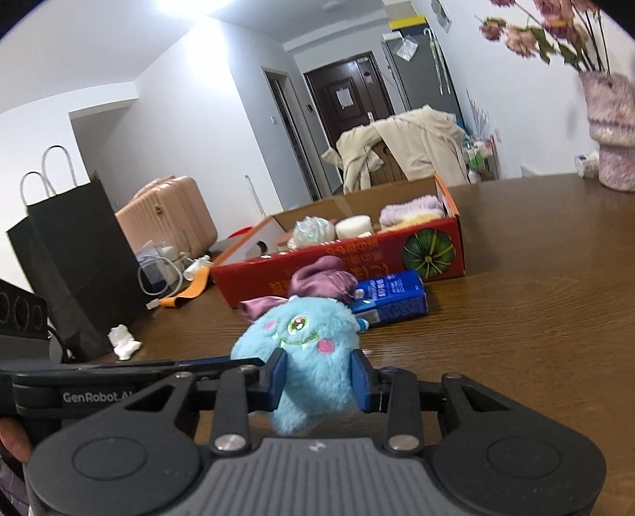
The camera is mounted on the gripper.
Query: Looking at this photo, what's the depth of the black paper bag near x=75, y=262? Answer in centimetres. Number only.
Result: 42.4
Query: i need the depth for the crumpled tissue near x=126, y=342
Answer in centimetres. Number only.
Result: 44.3
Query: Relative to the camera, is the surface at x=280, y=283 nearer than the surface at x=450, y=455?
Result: no
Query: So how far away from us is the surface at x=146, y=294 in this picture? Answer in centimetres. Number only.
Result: 63.5
